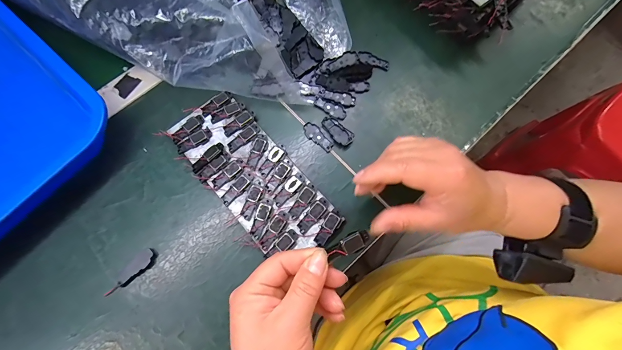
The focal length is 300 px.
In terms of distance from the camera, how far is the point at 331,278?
229 mm

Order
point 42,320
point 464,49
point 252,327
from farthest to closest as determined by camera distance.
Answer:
point 464,49, point 42,320, point 252,327

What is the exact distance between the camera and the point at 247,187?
0.971 ft

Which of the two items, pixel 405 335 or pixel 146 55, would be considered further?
pixel 146 55

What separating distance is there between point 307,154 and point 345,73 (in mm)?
104

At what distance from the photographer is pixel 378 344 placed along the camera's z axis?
29.0 centimetres

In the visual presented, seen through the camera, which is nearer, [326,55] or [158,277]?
[158,277]

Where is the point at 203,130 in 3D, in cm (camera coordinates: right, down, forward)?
(-11.5, -4.7, 31.5)

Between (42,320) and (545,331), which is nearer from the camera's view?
(545,331)

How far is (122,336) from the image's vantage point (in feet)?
0.862

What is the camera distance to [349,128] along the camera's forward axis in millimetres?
324

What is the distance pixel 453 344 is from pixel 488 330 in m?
0.028

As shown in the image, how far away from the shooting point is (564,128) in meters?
0.711

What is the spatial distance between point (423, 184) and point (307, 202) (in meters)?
0.112

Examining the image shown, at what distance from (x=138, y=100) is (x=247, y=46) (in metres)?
0.158

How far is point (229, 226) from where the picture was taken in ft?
0.961

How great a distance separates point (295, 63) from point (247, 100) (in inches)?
2.87

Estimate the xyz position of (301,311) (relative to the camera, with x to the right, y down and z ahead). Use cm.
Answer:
(-0.6, 9.1, 19.7)

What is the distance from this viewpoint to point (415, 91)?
0.338m

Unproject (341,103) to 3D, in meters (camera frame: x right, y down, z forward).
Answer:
(0.034, -0.079, 0.329)

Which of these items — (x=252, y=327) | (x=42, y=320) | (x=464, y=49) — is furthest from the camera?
(x=464, y=49)

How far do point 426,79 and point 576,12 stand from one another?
0.703ft

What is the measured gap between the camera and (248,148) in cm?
31.0
